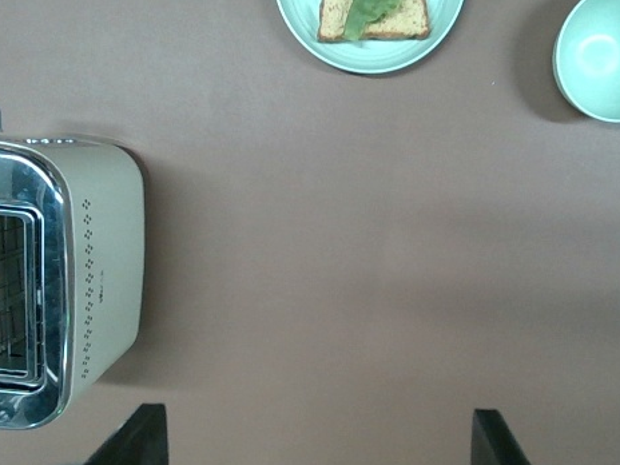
1. Is the spot at (345, 424) nearer the camera than the spot at (10, 167), or is it the reverse?
the spot at (10, 167)
2. Distance of the spot at (402, 378) from camera < 800mm? Answer yes or no.
yes
3. Estimate the distance from the camera to the spot at (567, 291).
588mm
4. Is the spot at (241, 58) less than 1000mm out from the lens? Answer yes or no.
yes
5. Estimate how far from the lens the spot at (163, 250) is.
620mm
6. How far from the camera would you say the spot at (356, 119) is?
575mm
